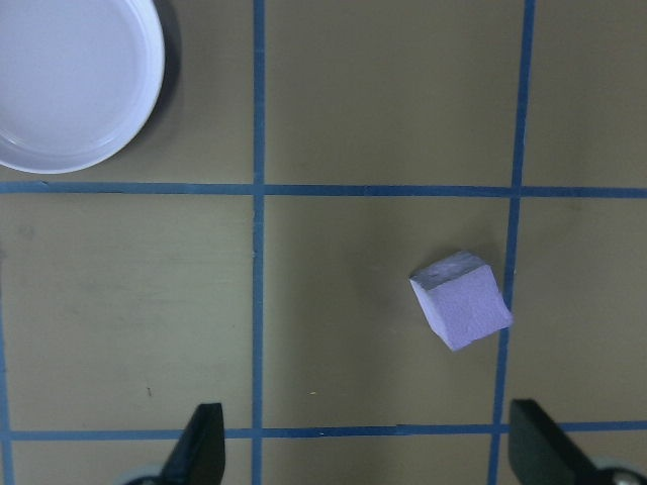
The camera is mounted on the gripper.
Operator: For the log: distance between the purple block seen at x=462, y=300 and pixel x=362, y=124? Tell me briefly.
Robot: Between the purple block seen at x=462, y=300 and pixel x=362, y=124, the distance is 7.0 inches.
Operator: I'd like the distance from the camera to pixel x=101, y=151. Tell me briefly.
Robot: Measured from the camera, pixel x=101, y=151 is 15.8 inches away.
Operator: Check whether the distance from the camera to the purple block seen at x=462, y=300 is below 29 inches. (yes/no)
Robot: Yes
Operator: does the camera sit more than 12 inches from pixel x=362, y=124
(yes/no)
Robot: Yes
